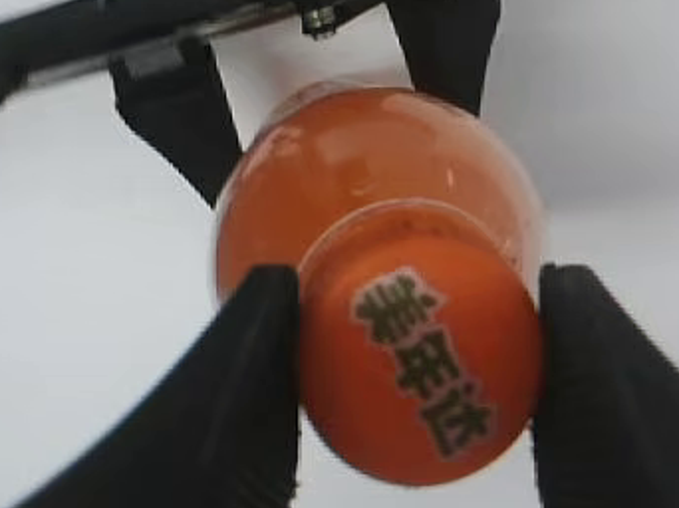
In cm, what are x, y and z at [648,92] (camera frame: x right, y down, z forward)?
(11.3, -5.9, 34.6)

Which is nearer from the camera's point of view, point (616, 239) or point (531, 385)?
point (531, 385)

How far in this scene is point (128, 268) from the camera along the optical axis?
35.5 centimetres

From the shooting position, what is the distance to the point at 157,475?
8.0cm

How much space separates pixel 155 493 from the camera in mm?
77

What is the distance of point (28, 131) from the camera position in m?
0.35

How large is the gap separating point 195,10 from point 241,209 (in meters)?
0.09

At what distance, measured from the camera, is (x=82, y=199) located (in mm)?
350

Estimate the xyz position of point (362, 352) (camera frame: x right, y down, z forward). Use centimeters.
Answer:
(0.3, 1.1, 11.1)

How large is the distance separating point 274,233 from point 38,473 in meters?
0.24

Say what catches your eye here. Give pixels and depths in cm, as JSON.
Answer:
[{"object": "cap", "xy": [421, 374], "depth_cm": 11.0}]

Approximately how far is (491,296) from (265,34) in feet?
0.82

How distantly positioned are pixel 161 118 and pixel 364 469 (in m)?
0.15

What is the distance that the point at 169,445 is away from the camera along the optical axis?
84mm

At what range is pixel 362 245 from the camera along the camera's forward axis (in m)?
0.11

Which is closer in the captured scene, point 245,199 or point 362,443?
point 362,443

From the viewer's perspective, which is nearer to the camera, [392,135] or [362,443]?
[362,443]

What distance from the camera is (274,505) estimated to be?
0.346 feet
